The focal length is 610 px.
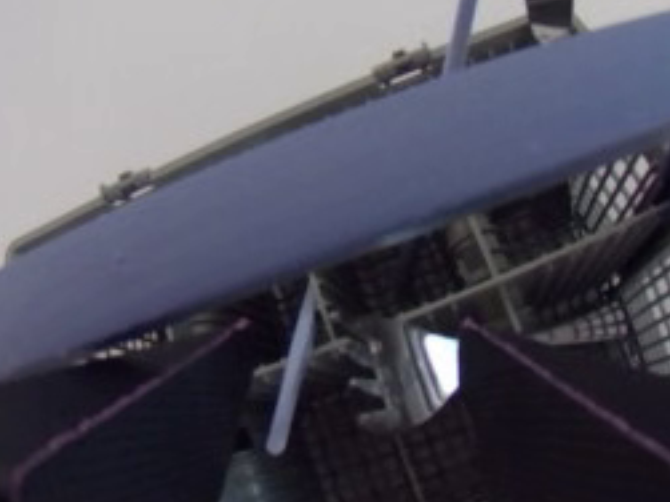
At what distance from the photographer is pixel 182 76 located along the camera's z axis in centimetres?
35.1

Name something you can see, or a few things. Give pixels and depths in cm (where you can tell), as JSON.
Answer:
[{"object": "thin bluish utensil handle", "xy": [289, 367]}, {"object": "blue handle", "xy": [409, 166], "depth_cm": 6.7}]

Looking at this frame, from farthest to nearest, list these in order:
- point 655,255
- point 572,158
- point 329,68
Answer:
point 329,68 > point 655,255 > point 572,158

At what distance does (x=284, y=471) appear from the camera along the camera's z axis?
0.726 ft

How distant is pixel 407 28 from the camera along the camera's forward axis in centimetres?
32.1

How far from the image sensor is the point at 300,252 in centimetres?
6.6

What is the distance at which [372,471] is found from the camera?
0.863ft

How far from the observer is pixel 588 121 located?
0.215 ft

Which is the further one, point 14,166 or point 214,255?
point 14,166

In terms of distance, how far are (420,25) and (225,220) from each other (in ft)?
0.936

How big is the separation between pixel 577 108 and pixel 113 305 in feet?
0.197

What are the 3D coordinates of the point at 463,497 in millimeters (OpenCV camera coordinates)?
(56, 111, 251)

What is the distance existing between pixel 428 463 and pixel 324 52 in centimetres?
22.5

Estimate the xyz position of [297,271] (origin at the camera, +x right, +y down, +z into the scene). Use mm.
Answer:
(-4, 2, 67)

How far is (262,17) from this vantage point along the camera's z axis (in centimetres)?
34.8

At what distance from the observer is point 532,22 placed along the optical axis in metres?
0.170

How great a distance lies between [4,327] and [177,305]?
2.8 centimetres

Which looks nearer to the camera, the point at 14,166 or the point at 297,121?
the point at 297,121
